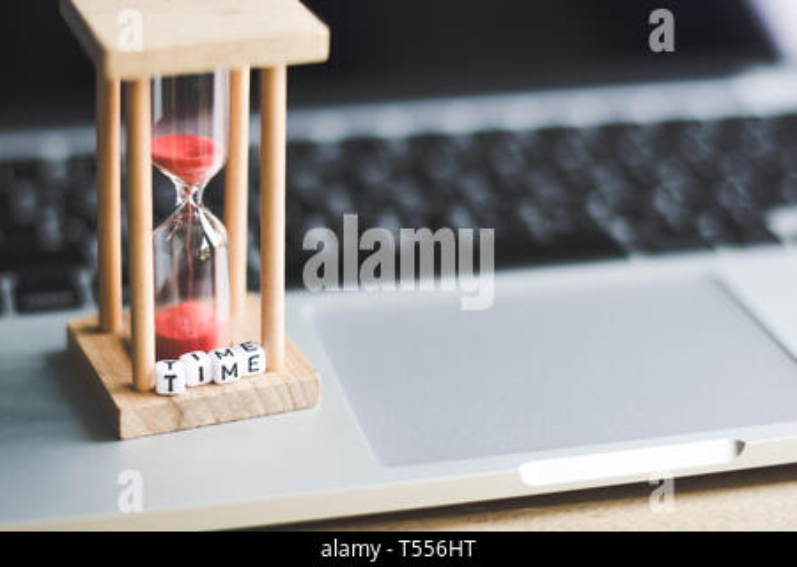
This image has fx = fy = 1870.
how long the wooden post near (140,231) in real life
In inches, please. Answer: 2.7 inches
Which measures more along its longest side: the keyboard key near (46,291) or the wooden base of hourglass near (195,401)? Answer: the wooden base of hourglass
